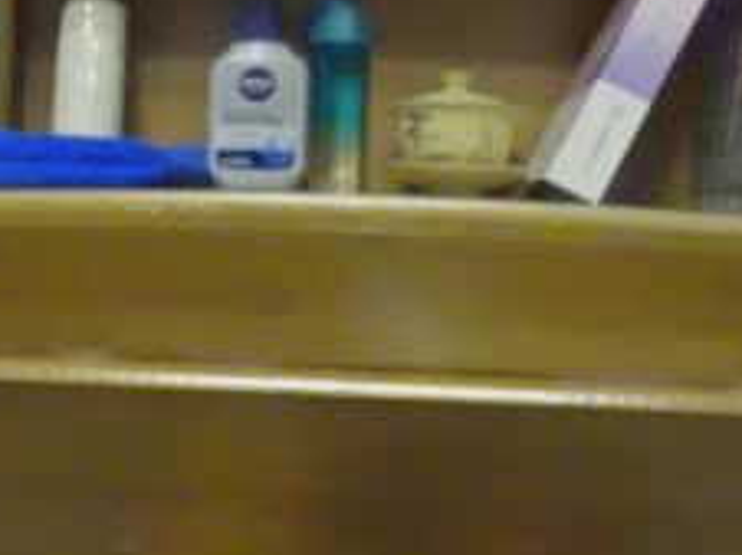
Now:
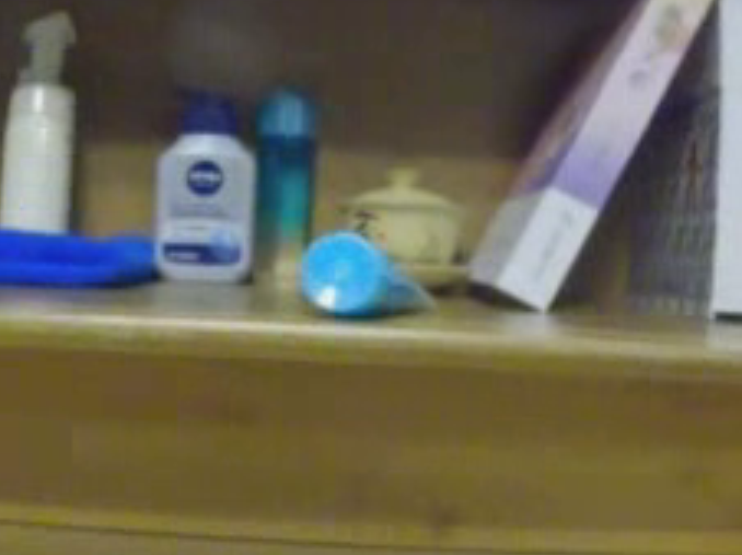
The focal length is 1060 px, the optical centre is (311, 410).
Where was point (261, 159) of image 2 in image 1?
[313, 65]
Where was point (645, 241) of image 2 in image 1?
[703, 145]
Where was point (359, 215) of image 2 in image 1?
[412, 116]
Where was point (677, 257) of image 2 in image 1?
[736, 158]
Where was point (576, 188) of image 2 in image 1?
[626, 81]
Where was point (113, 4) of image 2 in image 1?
out of view
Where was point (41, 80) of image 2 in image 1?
out of view
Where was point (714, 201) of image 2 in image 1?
out of view
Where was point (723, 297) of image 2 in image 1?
out of view
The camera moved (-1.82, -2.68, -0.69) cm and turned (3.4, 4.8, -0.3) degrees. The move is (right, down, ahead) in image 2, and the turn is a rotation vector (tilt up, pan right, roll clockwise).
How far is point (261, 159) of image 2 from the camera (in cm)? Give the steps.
Match in image 1: (313, 65)
Lens distortion: too large to triangulate
Depth by eye ≈ 66.6 cm
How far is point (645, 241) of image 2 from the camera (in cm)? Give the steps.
Match in image 1: (703, 145)
Lens distortion: too large to triangulate
Depth by eye ≈ 66.1 cm
